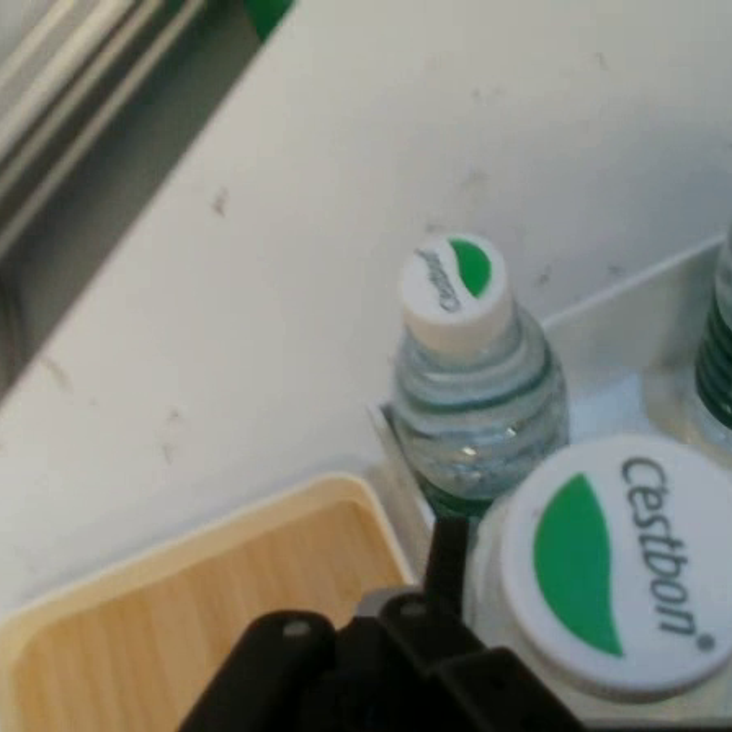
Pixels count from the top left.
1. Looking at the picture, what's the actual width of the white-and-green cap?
4 centimeters
